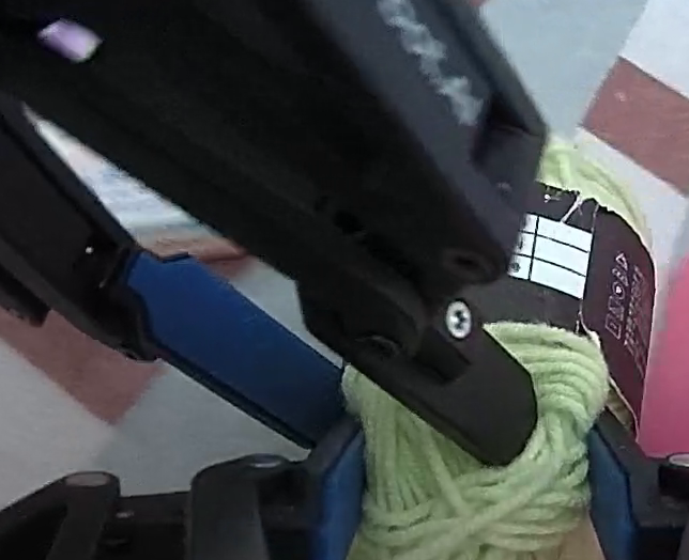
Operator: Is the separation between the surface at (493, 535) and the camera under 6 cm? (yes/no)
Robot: no
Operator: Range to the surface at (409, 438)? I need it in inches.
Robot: 5.6 in
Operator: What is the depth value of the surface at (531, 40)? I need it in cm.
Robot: 33.4 cm
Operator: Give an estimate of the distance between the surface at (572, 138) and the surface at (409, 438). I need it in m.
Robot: 0.200 m
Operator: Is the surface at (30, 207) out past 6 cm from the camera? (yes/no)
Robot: yes
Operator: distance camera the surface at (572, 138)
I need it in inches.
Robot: 12.0 in
